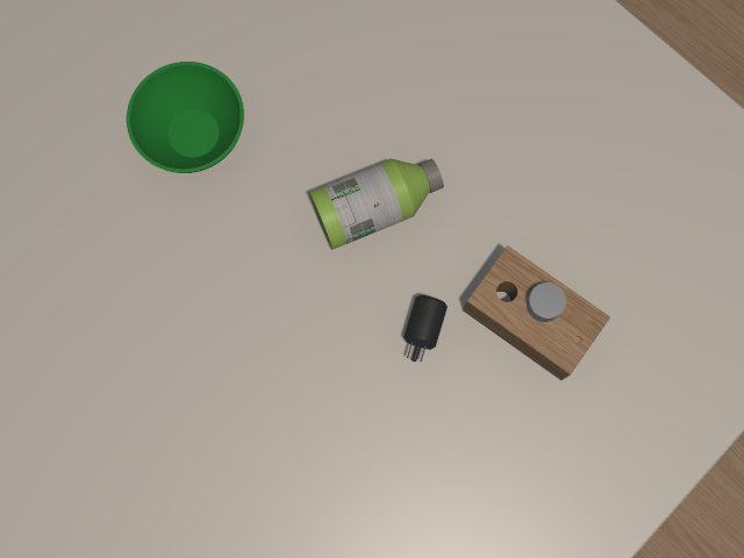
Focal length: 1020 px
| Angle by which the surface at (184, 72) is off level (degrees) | 69 |
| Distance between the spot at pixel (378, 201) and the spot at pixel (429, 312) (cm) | 11.2 |
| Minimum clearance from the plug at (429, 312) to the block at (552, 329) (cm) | 1.6 |
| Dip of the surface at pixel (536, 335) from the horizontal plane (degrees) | 0 |
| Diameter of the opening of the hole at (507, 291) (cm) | 1.9 |
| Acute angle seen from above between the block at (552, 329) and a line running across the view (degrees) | 36 |
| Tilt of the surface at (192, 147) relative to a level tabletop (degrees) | 0 |
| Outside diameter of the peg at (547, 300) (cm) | 3.3 |
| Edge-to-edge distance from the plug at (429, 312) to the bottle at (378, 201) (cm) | 7.1 |
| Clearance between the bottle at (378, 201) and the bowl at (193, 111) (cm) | 8.1 |
